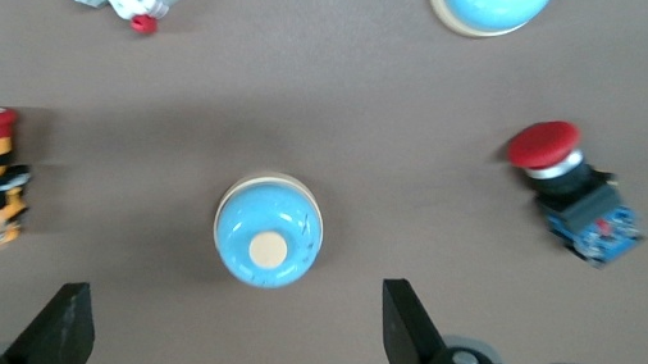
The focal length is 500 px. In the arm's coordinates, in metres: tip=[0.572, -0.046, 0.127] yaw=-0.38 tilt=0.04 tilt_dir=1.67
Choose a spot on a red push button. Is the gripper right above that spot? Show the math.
Red push button: pixel (571, 181)
Spot straight below the gripper: (251, 205)
Error right in the image ≈ 0.174 m
Error up in the image ≈ 0.010 m
Image right, in the arm's axes = (cos(yaw), sin(yaw)) = (cos(-0.38), sin(-0.38)) = (0.929, -0.371)
Image up, in the arm's axes = (-sin(yaw), cos(yaw)) = (0.371, 0.929)
Move = error right × image right + error up × image up = 0.174 × (0.929, -0.371) + 0.010 × (0.371, 0.929) = (0.165, -0.055) m
New position = tip + move = (0.572, -0.046) + (0.165, -0.055) = (0.737, -0.101) m
Length of the move = √(0.165² + (-0.055)²) = 0.174 m
Lined up (within 0.02 m)? 0.174 ≥ 0.02, so no
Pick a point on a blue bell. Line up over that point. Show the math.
Blue bell: pixel (269, 232)
Spot straight below the gripper: (251, 205)
Error right in the image ≈ 0.010 m
Error up in the image ≈ -0.014 m
Image right, in the arm's axes = (cos(yaw), sin(yaw)) = (cos(-0.38), sin(-0.38)) = (0.929, -0.371)
Image up, in the arm's axes = (-sin(yaw), cos(yaw)) = (0.371, 0.929)
Move = error right × image right + error up × image up = 0.010 × (0.929, -0.371) + (-0.014) × (0.371, 0.929) = (0.004, -0.017) m
New position = tip + move = (0.572, -0.046) + (0.004, -0.017) = (0.576, -0.063) m
Length of the move = √(0.004² + (-0.017)²) = 0.017 m
Lined up to begin with (within 0.02 m)? 0.017 < 0.02, so yes
